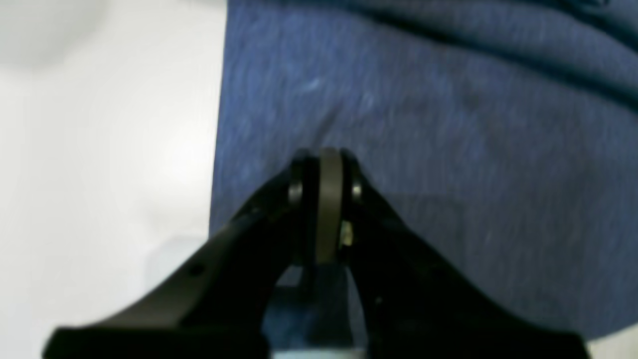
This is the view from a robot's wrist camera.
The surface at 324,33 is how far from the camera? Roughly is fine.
137 millimetres from the camera.
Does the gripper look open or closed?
Closed, or nearly so
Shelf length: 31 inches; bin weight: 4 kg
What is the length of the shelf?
31 inches
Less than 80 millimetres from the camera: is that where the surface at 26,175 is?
no
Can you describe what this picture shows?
A blurry close-up of dark blue fabric with light stitch-like marks along its edges, lying on a pale surface with a dark gripper in front of it.
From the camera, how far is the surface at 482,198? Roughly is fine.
Its depth is about 151 millimetres.
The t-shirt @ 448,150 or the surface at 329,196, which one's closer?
The surface at 329,196 is closer to the camera.
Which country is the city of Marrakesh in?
Marrakesh is in Morocco.
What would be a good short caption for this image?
Gripper over dark blue cloth
